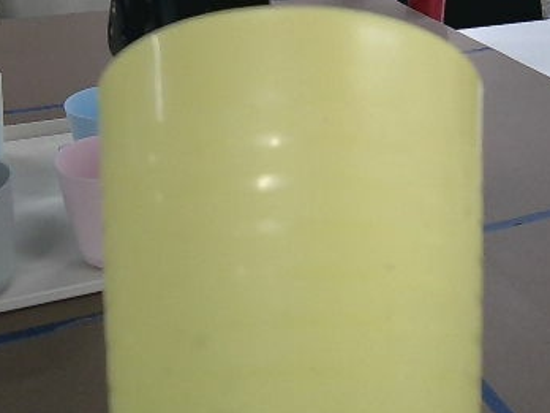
Q1. Camera distance of point (282, 318)? Report lengths in mm.
A1. 126mm

Q2. Depth estimate for point (285, 166), please. Report lengths in mm.
A2. 126mm

Q3. In terms of depth, which comes first from the camera: point (530, 51) or point (109, 87)?
A3. point (109, 87)

Q4. Determine whether point (339, 109) is located at a distance greater than 200mm from the camera. Write 1 for yes and 0 for no.
A4. 0

